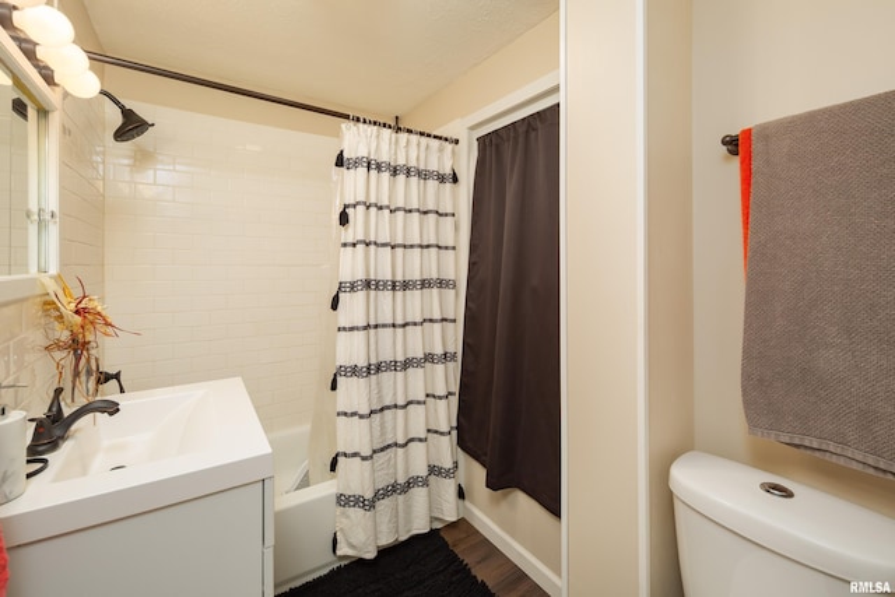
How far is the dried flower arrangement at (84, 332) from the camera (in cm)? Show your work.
Opposite edges: (77, 277), (77, 400)
Real span ≈ 37.5 cm
Apparent span = 400 - 277 = 123 px
Focal length ≈ 360 px
Depth = focal length · real span / apparent span = 360 · 37.5 / 123 = 109.8 cm
